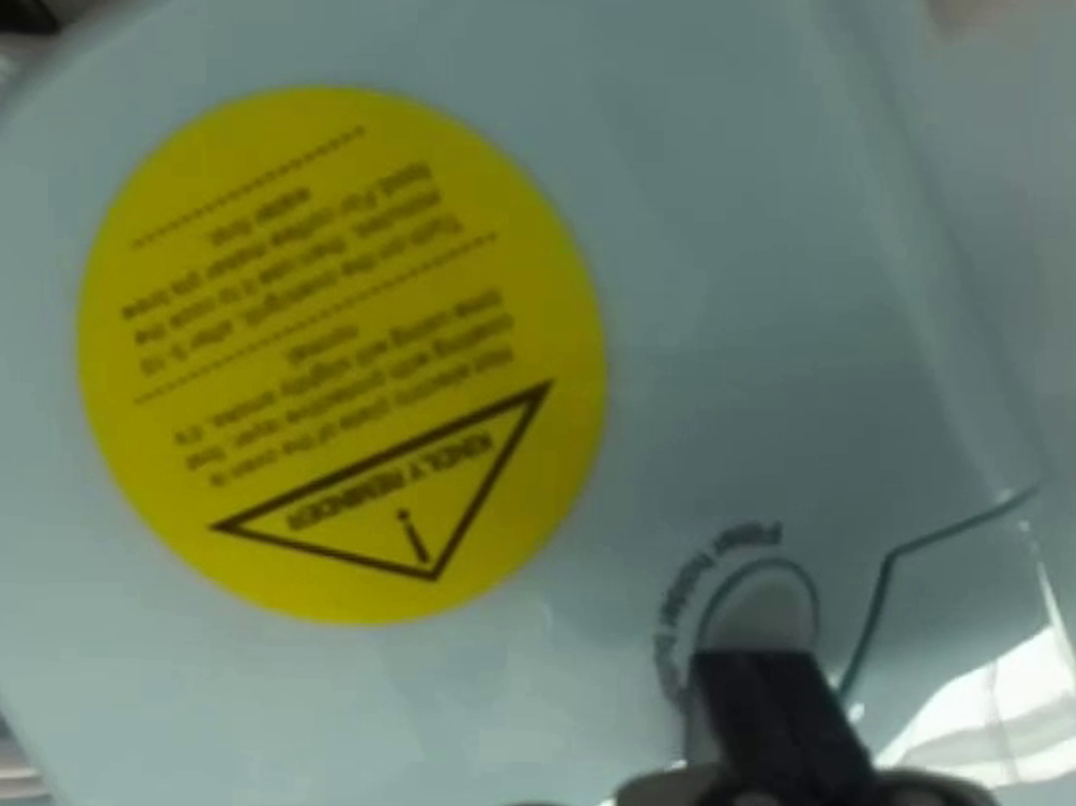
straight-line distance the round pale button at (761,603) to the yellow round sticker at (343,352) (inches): 2.3
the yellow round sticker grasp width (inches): 2.6
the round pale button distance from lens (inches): 6.8
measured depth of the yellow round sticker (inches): 6.7
